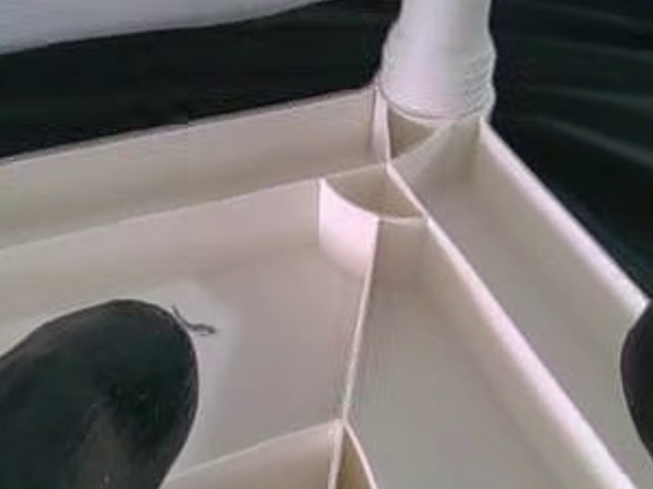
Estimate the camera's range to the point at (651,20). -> 516 millimetres
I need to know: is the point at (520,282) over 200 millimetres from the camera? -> Yep
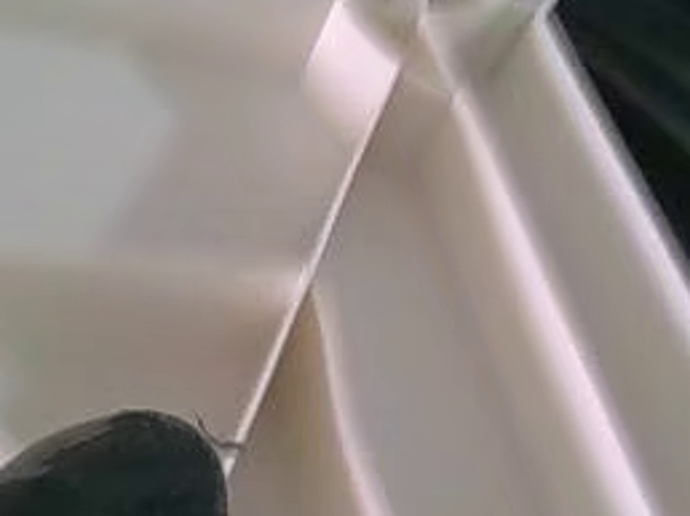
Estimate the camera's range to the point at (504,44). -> 331 millimetres
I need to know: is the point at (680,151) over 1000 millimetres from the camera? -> Nope
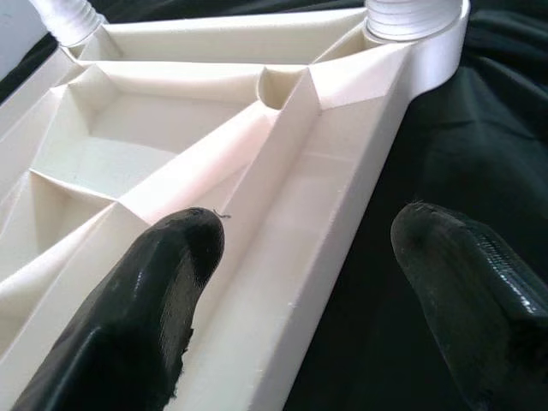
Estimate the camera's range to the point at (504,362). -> 61 millimetres
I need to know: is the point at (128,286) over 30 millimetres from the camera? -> Yep
